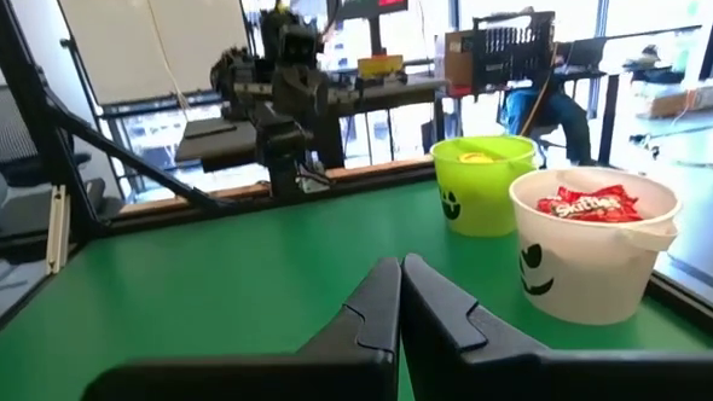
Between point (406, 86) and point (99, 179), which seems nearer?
point (406, 86)

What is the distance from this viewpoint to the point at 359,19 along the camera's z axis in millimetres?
1322

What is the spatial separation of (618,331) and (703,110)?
5488mm

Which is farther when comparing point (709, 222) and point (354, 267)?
point (709, 222)

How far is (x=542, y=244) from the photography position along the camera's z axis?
36.1 cm

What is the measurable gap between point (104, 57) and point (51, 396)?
2954mm

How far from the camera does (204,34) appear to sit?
110.52 inches

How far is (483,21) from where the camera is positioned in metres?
2.34

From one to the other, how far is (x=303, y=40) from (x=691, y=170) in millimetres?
3493

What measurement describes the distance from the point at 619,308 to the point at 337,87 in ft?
1.42

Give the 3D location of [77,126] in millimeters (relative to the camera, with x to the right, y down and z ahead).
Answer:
(-450, -120, 639)

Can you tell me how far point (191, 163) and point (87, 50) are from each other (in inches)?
91.49

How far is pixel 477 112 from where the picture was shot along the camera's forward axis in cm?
333.2

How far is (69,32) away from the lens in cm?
260.5

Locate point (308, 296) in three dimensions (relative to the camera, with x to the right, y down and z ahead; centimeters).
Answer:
(-5.7, 11.5, 47.1)

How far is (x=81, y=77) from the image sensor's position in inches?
106.09

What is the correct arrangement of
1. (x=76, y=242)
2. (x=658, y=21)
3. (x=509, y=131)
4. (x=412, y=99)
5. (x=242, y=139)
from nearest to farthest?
(x=76, y=242) < (x=242, y=139) < (x=412, y=99) < (x=509, y=131) < (x=658, y=21)

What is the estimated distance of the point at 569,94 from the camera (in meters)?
2.98

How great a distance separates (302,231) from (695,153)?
12.667 feet

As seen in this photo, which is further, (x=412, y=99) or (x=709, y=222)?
(x=709, y=222)

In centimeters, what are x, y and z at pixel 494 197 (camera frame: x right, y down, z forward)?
(18.5, -0.4, 52.0)

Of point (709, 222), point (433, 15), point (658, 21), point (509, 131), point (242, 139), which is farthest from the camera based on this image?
point (658, 21)

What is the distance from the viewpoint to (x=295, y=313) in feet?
1.46
